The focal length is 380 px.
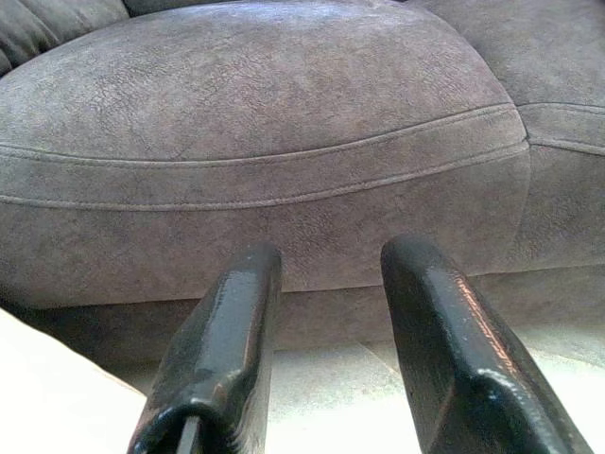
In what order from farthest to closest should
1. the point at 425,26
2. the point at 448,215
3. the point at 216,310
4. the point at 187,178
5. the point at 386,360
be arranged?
the point at 386,360 → the point at 425,26 → the point at 448,215 → the point at 187,178 → the point at 216,310

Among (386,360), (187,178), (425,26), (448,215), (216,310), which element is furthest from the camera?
(386,360)

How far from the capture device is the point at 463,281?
7.2 cm

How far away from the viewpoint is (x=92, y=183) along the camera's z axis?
306mm

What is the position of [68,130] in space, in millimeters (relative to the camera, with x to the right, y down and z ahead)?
(-188, -69, 305)

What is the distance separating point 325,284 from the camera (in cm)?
38.1

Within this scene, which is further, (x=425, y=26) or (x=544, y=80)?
(x=425, y=26)

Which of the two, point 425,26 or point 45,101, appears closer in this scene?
point 45,101

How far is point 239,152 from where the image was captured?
31.0cm

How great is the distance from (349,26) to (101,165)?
0.267m

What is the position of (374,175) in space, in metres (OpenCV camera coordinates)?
(0.062, -0.035, 0.324)

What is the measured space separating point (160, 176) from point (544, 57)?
370 mm

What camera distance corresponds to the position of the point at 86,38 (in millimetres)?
411

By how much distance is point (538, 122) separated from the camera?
1.080 feet

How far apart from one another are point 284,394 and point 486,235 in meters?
0.352

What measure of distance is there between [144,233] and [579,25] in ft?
1.530

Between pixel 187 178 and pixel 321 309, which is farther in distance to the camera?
pixel 321 309

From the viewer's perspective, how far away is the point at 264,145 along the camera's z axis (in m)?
0.311

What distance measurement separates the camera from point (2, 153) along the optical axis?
0.982 ft

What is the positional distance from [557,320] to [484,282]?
17.1 centimetres

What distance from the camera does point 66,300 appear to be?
37.2cm

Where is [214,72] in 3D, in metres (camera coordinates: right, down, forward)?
(-0.076, -0.125, 0.329)
